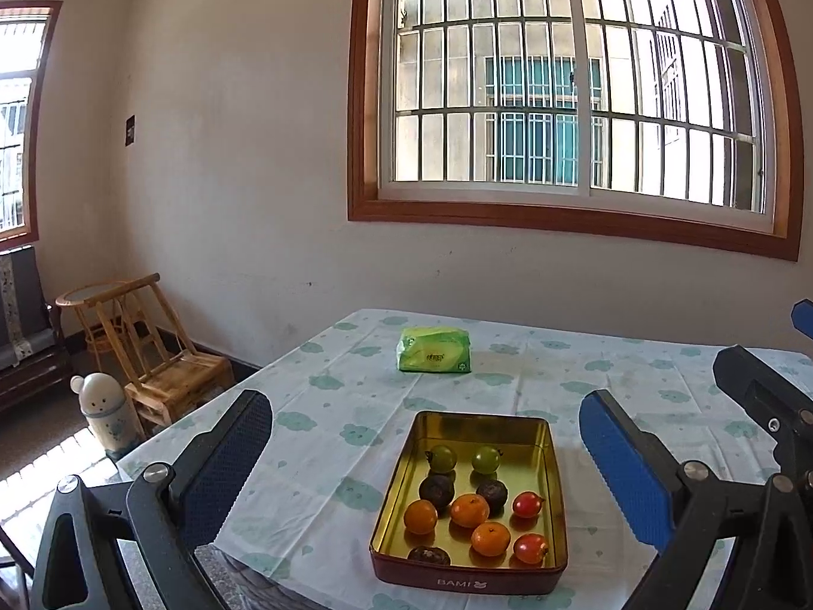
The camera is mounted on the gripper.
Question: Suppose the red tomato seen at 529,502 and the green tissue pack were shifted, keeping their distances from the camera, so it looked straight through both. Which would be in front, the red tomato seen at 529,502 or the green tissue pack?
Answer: the red tomato

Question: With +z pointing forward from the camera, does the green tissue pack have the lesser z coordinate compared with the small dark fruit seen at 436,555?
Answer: no

